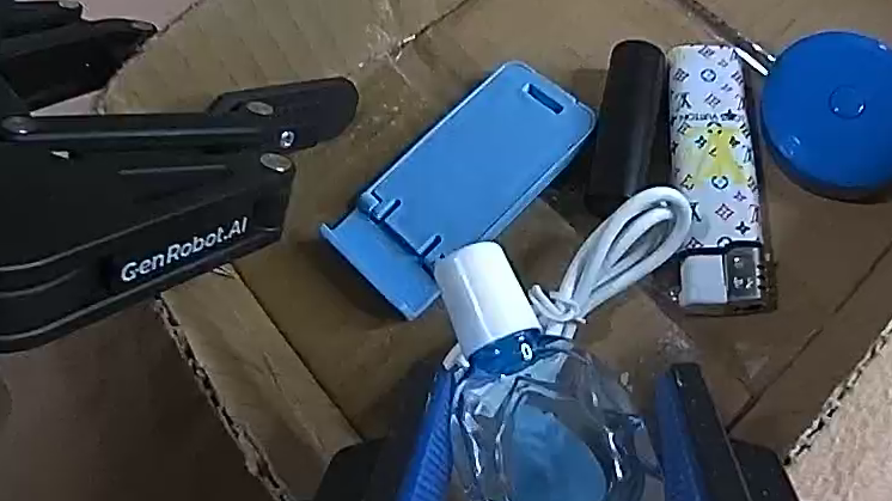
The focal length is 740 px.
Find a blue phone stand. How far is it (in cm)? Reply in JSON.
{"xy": [472, 165], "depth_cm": 20.3}
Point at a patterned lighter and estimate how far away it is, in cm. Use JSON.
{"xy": [712, 178], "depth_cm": 19.5}
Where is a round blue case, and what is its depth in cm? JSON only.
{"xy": [844, 110], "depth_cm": 19.5}
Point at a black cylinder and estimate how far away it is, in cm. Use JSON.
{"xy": [627, 123], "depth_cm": 20.1}
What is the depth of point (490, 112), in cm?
21.0
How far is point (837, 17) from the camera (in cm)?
22.8
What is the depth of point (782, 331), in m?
0.18
